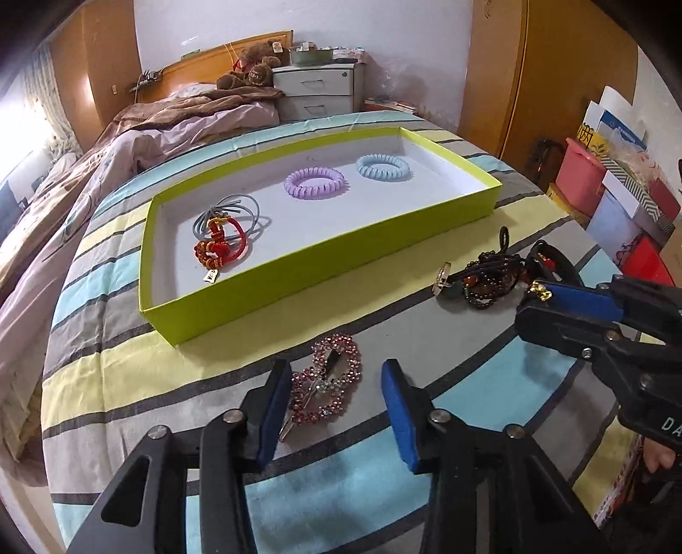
is the camera less than 90 millimetres away from point (x=367, y=358)
Return JSON. -> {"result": false}
is the camera less than 2000 millimetres away from point (x=310, y=77)
Return JSON. -> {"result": true}
is the camera less than 80 millimetres away from point (x=466, y=348)
Return JSON. -> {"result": false}
is the camera less than 220 millimetres away from point (x=411, y=498)
Return JSON. -> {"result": true}
is the camera less than 300 millimetres away from point (x=500, y=267)
Return JSON. -> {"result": true}
is the camera less than 400 millimetres away from point (x=281, y=226)
Return JSON. -> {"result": true}
What's the length of the vector from point (x=281, y=226) to point (x=411, y=498) (millimeters)? Return JSON. -> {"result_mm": 189}
